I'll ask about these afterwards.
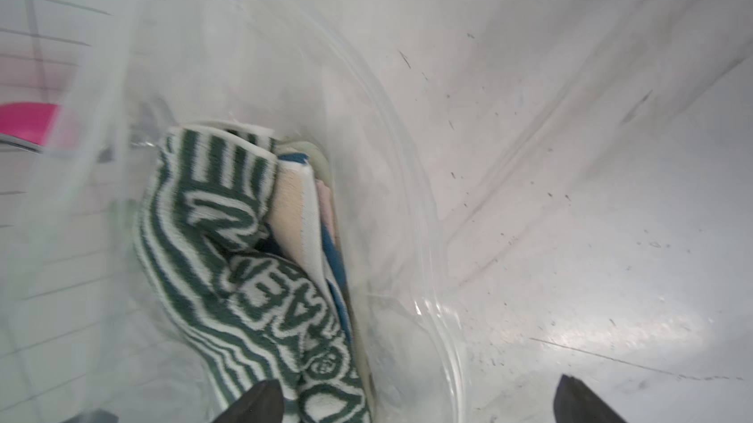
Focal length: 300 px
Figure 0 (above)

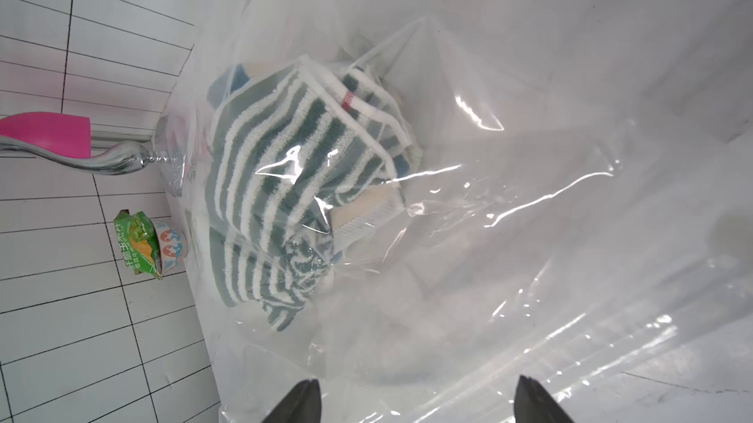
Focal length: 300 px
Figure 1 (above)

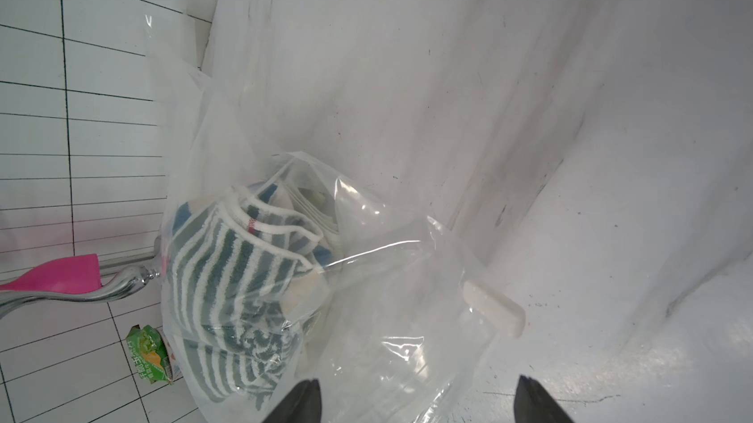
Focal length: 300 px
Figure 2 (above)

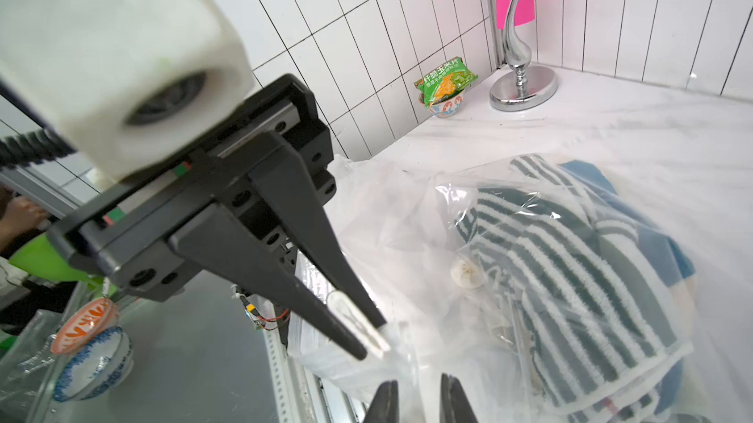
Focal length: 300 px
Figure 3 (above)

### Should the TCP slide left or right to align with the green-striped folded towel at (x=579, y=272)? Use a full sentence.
Horizontally, the green-striped folded towel at (x=579, y=272) is offset from the gripper to the right.

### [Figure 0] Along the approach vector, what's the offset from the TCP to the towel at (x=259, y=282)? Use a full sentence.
In the gripper's forward direction, the gap from the tips to the towel at (x=259, y=282) measures 122 millimetres.

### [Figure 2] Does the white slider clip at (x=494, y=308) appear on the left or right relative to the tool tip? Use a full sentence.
The white slider clip at (x=494, y=308) lies to the gripper's right.

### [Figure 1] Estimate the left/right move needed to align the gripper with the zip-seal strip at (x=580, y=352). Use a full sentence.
With respect to the gripper tips, the lateral displacement of the zip-seal strip at (x=580, y=352) is 117 millimetres to the right.

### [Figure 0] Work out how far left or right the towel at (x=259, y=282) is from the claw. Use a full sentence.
Measured left/right from the fingertips, the towel at (x=259, y=282) sits 122 millimetres to the left.

